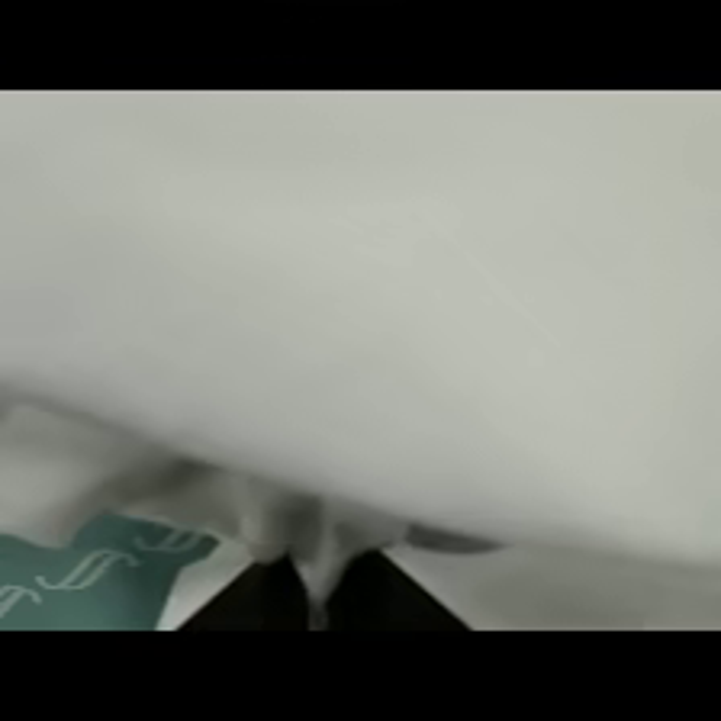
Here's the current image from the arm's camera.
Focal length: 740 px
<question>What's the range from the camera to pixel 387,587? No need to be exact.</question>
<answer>It's 15 cm away.</answer>
